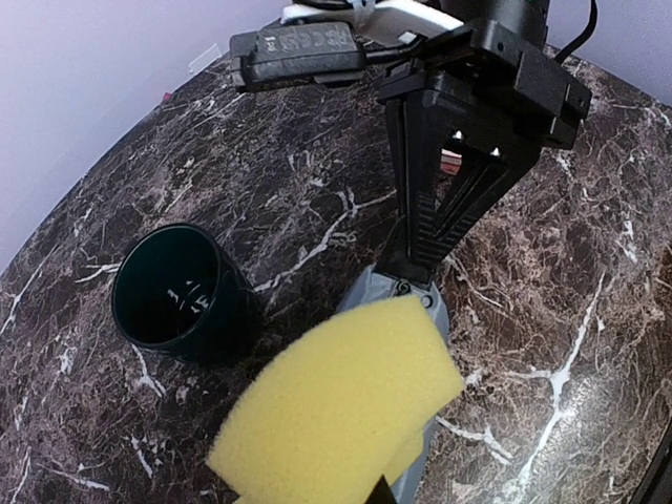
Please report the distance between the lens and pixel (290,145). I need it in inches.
Approx. 14.4 in
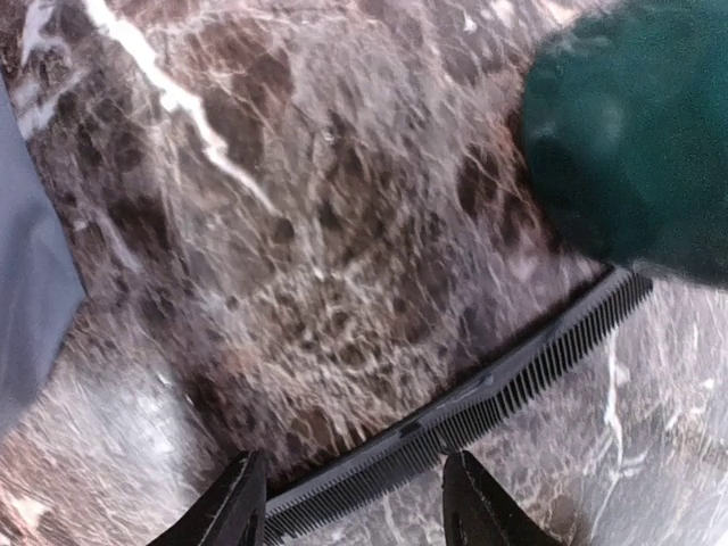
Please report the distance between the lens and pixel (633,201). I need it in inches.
Approx. 2.7 in
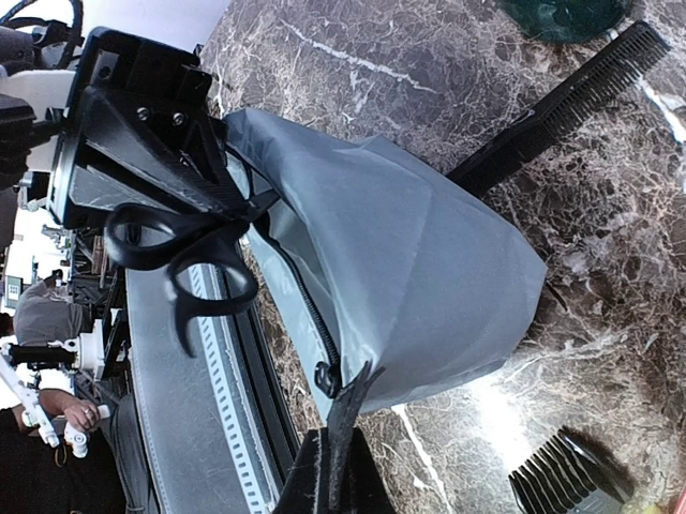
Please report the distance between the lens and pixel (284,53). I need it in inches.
Approx. 14.3 in
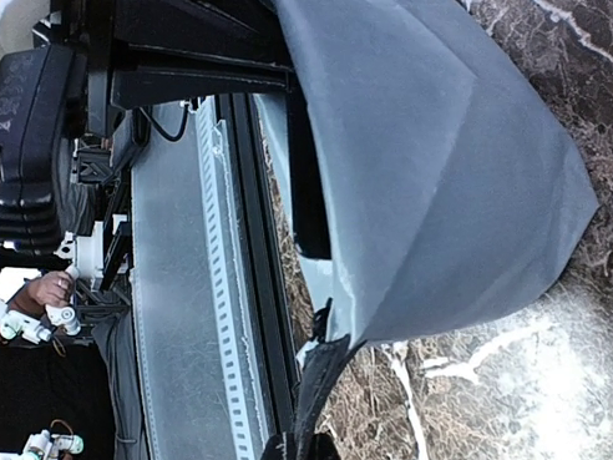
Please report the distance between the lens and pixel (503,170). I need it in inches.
Approx. 4.5 in
